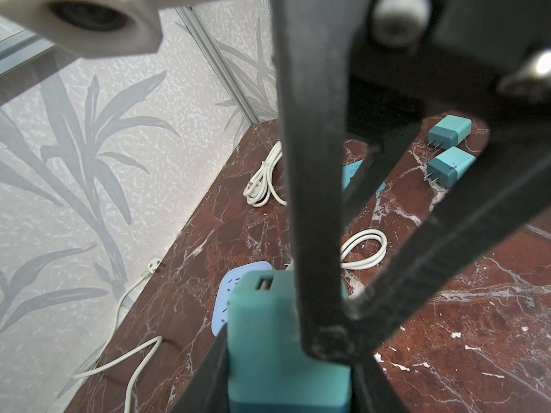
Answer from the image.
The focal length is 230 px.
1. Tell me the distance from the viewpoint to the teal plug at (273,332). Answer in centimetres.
7.3 cm
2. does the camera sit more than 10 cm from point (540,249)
yes
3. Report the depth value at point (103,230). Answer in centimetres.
51.0 cm
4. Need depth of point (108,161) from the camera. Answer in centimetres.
52.0 cm
